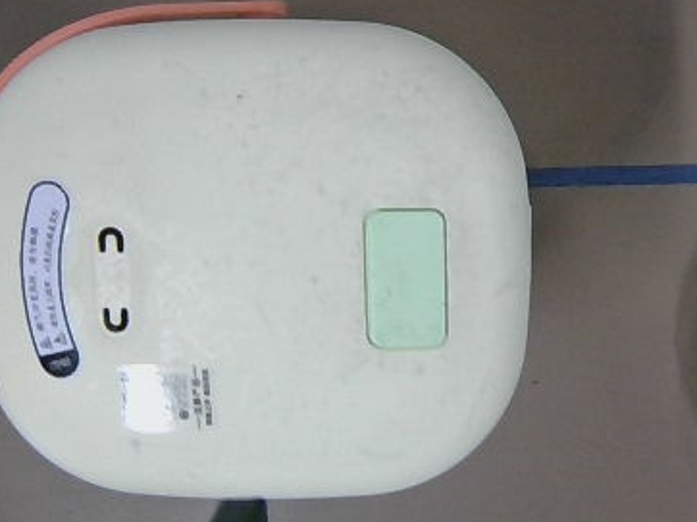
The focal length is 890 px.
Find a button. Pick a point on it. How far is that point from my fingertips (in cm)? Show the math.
Where the fingertips would meet: at (524, 521), depth ≈ 16.0 cm
Button: at (403, 239), depth ≈ 27.8 cm
Forward = object depth - fingertip depth = 27.8 - 16.0 = 11.8 cm
Right of the fingertips ≈ -3.0 cm
Down from the fingertips ≈ -4.3 cm
Total distance = √(forward² + right² + down²) = √(11.8² + (-3.0)² + (-4.3)²) = 12.9 cm
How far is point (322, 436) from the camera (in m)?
0.286
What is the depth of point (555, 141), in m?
0.456
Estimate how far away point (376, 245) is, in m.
0.278
